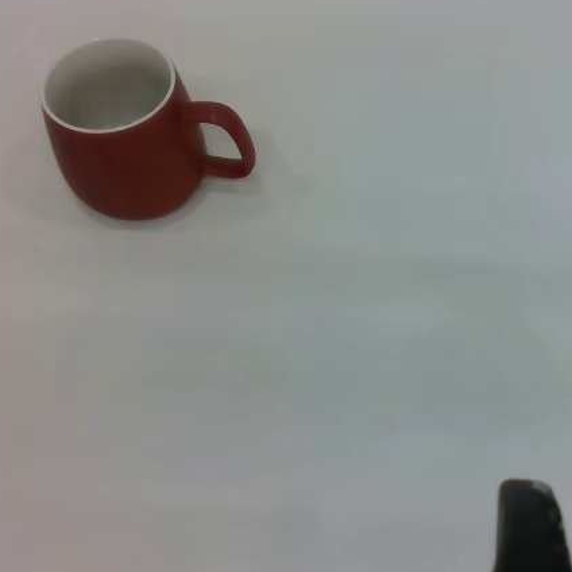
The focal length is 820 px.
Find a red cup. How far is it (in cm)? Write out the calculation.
Pixel: (118, 131)
Endpoints: (101, 39), (180, 206)
Apparent size = sqrt((180 - 101)^2 + (206 - 39)^2) = 185 px
Real size: about 11.6 cm
Depth = focal length * real size / apparent size = 820 * 11.6 / 185 = 51.4 cm
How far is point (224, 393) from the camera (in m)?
0.50
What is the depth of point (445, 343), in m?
0.52
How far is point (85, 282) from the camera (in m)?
0.53
